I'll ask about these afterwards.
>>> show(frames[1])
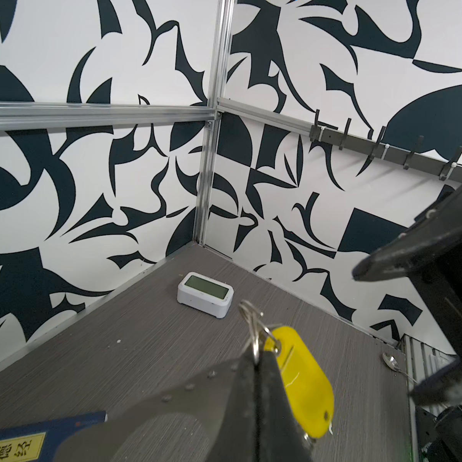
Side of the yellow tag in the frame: left.
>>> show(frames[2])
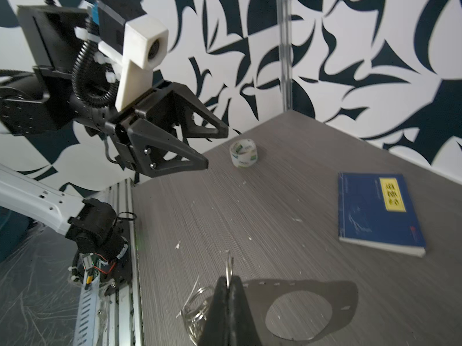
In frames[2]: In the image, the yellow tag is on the right.
